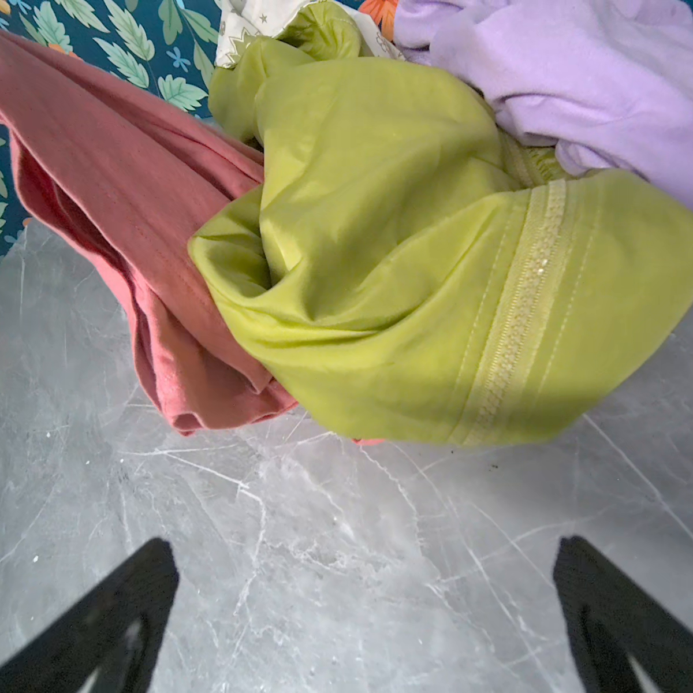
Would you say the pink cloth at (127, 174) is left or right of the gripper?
left
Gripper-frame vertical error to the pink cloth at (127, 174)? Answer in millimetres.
up by 70 mm
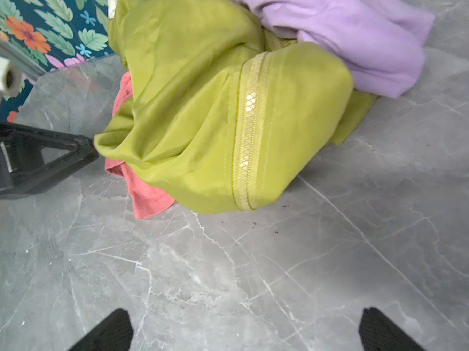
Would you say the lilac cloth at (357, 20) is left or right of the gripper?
right
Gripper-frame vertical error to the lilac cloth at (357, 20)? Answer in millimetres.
up by 114 mm
